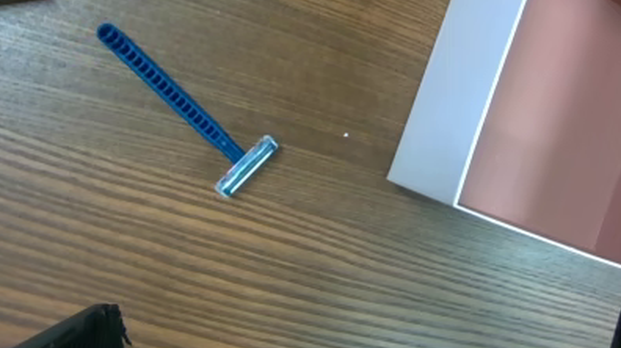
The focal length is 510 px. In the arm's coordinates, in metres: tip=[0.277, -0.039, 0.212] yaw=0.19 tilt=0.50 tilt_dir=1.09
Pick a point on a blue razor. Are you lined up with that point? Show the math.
Blue razor: pixel (246, 162)
Where the gripper would land: (250, 180)
Offset right in the image ≈ -0.003 m
Offset up in the image ≈ 0.013 m
Image right, in the arm's axes = (cos(yaw), sin(yaw)) = (cos(0.19), sin(0.19)) = (0.982, 0.189)
Image up, in the arm's axes = (-sin(yaw), cos(yaw)) = (-0.189, 0.982)
Move = offset right · image right + offset up · image up = -0.003 · (0.982, 0.189) + 0.013 · (-0.189, 0.982) = (-0.005, 0.012) m
New position = tip + move = (0.277, -0.039) + (-0.005, 0.012) = (0.272, -0.027) m
Length of the move = √((-0.005)² + 0.012²) = 0.013 m
Lined up (within 0.02 m)? 0.013 < 0.02, so yes
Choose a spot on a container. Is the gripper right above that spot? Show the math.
Container: pixel (577, 135)
Where the gripper would land: (250, 180)
Offset right in the image ≈ 0.244 m
Offset up in the image ≈ 0.025 m
Image right, in the arm's axes = (cos(yaw), sin(yaw)) = (cos(0.19), sin(0.19)) = (0.982, 0.189)
Image up, in the arm's axes = (-sin(yaw), cos(yaw)) = (-0.189, 0.982)
Move = offset right · image right + offset up · image up = 0.244 · (0.982, 0.189) + 0.025 · (-0.189, 0.982) = (0.235, 0.071) m
New position = tip + move = (0.277, -0.039) + (0.235, 0.071) = (0.512, 0.032) m
Length of the move = √(0.235² + 0.071²) = 0.245 m
Lined up (within 0.02 m)? 0.245 ≥ 0.02, so no
